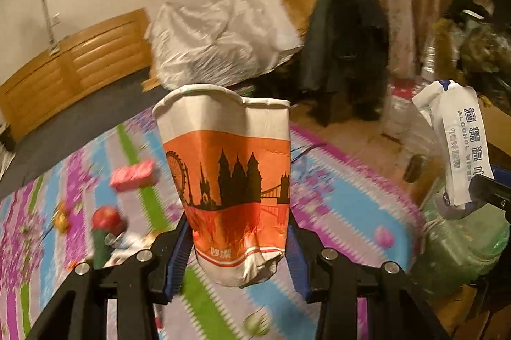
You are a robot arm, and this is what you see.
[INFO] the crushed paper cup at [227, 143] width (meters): 0.05
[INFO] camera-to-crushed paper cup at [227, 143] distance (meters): 0.09
